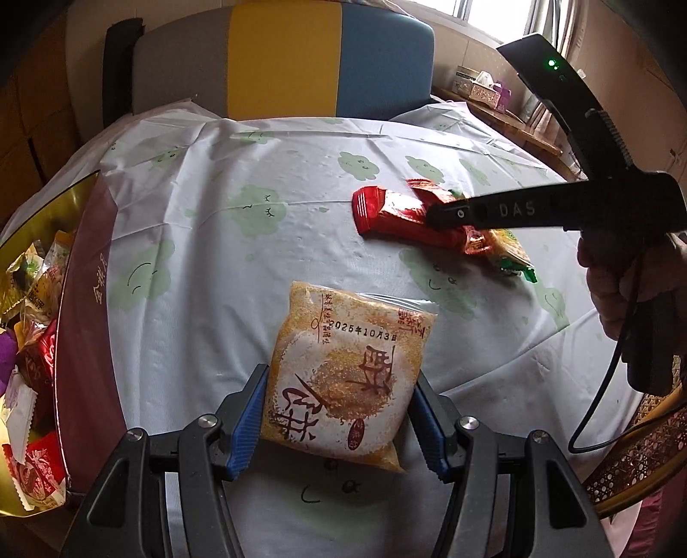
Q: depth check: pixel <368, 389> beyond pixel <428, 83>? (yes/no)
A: no
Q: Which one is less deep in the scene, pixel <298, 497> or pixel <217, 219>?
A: pixel <298, 497>
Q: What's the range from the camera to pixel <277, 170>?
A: roughly 23.3 cm
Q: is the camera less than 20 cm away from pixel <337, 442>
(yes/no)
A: yes
